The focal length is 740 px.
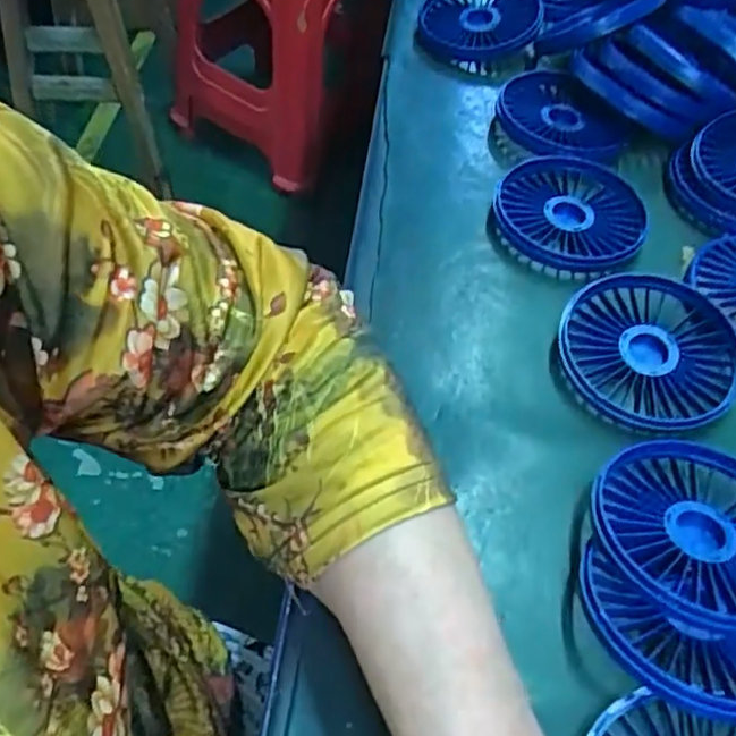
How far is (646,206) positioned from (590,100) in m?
0.105

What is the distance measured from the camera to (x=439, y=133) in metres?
0.489

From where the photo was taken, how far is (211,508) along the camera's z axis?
3.509ft

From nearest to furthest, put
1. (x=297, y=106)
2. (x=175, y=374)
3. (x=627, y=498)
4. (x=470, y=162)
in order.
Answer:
1. (x=175, y=374)
2. (x=627, y=498)
3. (x=470, y=162)
4. (x=297, y=106)

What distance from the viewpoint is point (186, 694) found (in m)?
0.381

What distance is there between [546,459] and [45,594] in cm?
22.7

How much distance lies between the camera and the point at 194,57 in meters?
1.223

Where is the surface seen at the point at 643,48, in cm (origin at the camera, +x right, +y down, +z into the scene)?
(17.9, -20.8, 48.1)

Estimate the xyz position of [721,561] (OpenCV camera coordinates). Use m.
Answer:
(0.142, 0.078, 0.302)

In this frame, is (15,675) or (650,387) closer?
(15,675)

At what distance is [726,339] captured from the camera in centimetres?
37.8

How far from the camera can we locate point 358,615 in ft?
0.791

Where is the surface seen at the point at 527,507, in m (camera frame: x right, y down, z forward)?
(0.071, 0.062, 0.334)

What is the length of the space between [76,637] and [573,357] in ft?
0.870

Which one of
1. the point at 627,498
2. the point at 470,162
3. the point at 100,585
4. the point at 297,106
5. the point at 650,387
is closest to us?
the point at 100,585

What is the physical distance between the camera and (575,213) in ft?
1.456

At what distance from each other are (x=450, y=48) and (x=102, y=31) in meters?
0.686

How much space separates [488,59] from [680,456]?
0.337 metres

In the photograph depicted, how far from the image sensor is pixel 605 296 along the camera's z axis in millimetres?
398

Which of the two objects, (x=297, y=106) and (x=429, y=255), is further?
(x=297, y=106)

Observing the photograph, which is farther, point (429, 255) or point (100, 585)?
point (429, 255)

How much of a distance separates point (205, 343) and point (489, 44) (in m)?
0.392

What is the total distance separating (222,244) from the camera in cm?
27.7
